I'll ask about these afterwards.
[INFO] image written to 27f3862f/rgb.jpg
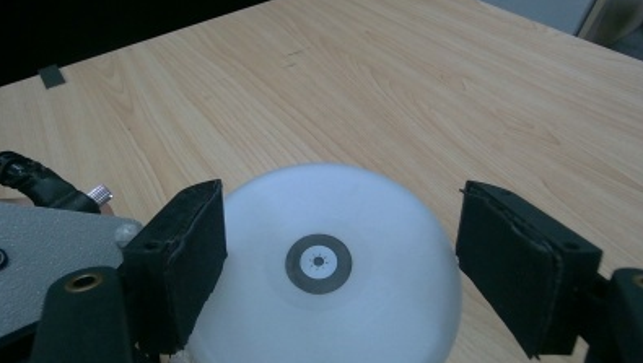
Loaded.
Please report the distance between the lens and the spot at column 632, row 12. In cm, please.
The camera is 137 cm from the spot at column 632, row 12.

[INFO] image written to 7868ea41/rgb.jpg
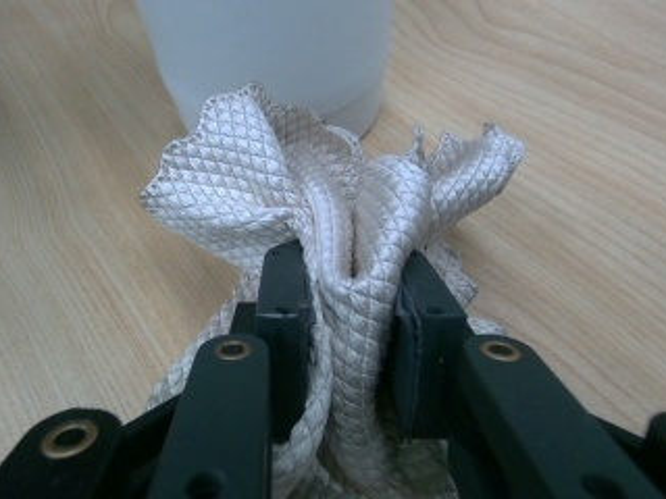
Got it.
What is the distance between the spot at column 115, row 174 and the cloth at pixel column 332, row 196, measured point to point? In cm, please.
~11 cm

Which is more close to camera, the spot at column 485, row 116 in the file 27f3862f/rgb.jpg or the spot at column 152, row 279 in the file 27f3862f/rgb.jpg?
The spot at column 152, row 279 in the file 27f3862f/rgb.jpg sits closer.

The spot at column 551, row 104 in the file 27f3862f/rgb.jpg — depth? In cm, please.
Roughly 34 cm from the viewpoint.

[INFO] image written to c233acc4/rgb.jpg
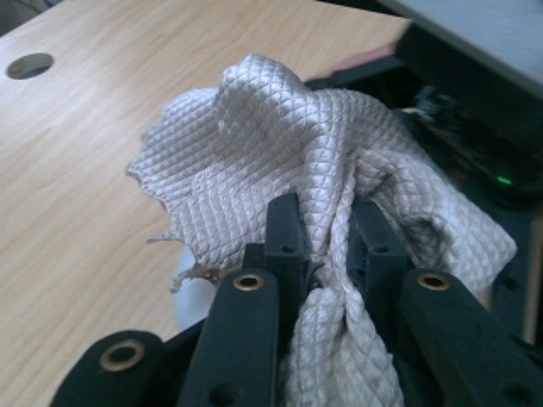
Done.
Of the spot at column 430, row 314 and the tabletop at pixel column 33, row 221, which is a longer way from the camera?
The tabletop at pixel column 33, row 221 is the farther one.

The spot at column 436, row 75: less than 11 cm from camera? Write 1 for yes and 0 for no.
1

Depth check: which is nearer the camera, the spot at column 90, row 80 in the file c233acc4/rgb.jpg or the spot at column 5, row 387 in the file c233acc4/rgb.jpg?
The spot at column 5, row 387 in the file c233acc4/rgb.jpg is closer.

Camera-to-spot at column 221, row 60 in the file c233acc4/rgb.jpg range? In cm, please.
It's 39 cm away.

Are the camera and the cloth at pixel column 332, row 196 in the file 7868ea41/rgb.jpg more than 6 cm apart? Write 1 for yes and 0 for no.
1

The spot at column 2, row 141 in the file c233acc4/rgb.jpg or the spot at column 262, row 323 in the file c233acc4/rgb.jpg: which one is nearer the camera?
The spot at column 262, row 323 in the file c233acc4/rgb.jpg is closer to the camera.

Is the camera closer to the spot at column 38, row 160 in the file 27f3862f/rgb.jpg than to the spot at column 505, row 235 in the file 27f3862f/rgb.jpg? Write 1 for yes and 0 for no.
0

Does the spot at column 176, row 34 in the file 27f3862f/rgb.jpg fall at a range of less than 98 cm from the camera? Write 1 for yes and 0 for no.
1

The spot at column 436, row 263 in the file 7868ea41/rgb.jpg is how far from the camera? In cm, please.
Close to 11 cm.

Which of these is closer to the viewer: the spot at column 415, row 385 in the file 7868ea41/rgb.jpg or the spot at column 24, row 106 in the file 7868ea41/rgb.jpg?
I'd say the spot at column 415, row 385 in the file 7868ea41/rgb.jpg.

